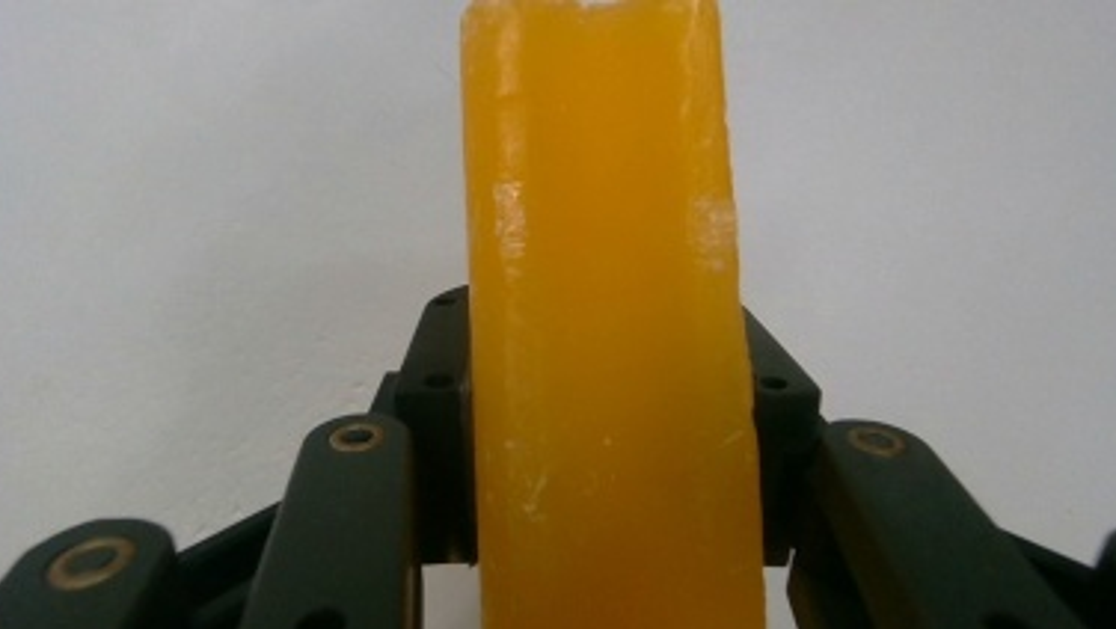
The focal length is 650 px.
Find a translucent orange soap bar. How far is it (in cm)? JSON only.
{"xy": [618, 491], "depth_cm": 7.4}
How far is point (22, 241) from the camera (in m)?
0.167
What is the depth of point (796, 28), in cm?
19.0
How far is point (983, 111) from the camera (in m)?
0.185
